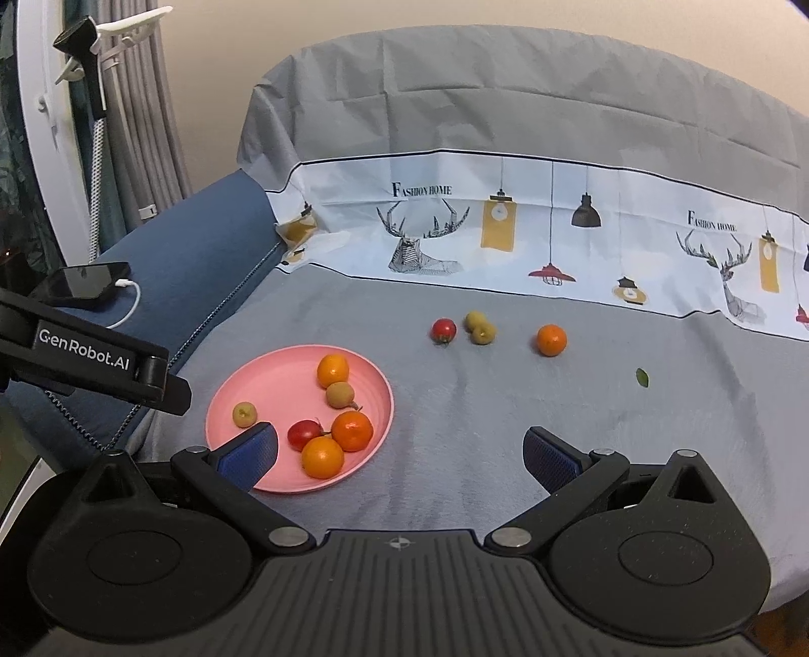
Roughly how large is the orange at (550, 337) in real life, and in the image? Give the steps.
True size ≈ 4.0 cm
Endpoints: (550, 324), (550, 357)
Apparent size = 357 - 324 = 33 px
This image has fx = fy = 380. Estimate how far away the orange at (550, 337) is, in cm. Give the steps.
Depth = focal length * true size / apparent size = 380 * 4.0 / 33 = 46.1 cm
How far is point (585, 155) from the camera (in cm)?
57.5
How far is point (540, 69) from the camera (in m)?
0.526
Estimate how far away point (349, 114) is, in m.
0.620
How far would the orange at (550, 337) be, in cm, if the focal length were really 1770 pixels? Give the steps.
Depth = focal length * true size / apparent size = 1770 * 4.0 / 33 = 214.5 cm
